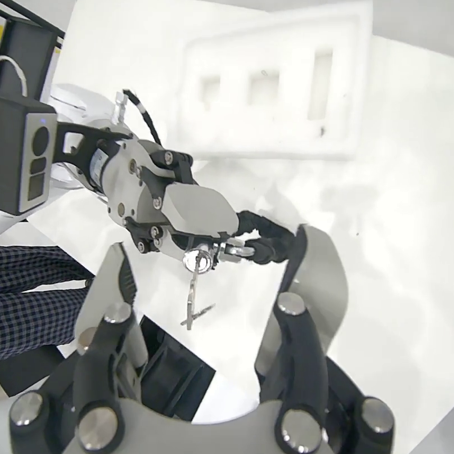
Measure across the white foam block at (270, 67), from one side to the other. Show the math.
Actual size ≈ 21.9 cm
Opposite edges: (270, 14), (270, 156)
Apparent size = 156 - 14 = 142 px
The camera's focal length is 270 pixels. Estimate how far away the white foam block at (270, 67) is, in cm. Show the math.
Depth = focal length · actual size / apparent size = 270 · 21.9 / 142 = 41.6 cm
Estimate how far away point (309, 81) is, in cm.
38.2
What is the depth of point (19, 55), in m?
0.954
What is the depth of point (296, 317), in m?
0.083
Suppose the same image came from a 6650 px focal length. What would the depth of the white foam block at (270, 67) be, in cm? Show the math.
Depth = focal length · actual size / apparent size = 6650 · 21.9 / 142 = 1025.6 cm
